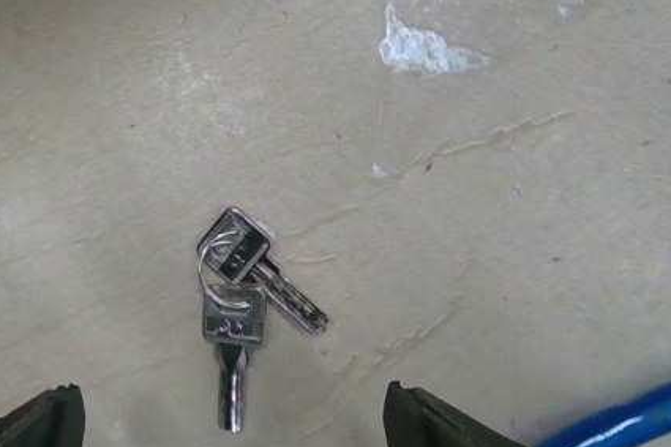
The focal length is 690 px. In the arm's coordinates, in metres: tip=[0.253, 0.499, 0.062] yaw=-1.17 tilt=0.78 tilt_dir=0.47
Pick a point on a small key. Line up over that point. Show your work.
Small key: pixel (234, 244)
Spot straight below the gripper: (247, 350)
Gap right in the image ~ -0.003 m
Gap up in the image ~ 0.029 m
Image right, in the arm's axes = (cos(yaw), sin(yaw)) = (cos(-1.17), sin(-1.17)) = (0.390, -0.921)
Image up, in the arm's axes = (-sin(yaw), cos(yaw)) = (0.921, 0.390)
Move = gap right * image right + gap up * image up = -0.003 * (0.390, -0.921) + 0.029 * (0.921, 0.390) = (0.026, 0.014) m
Target = tip + move = (0.253, 0.499) + (0.026, 0.014) = (0.279, 0.513) m
Length of the move = sqrt(0.026**2 + 0.014**2) = 0.030 m
Lined up to begin with (within 0.02 m)? 0.030 >= 0.02, so no
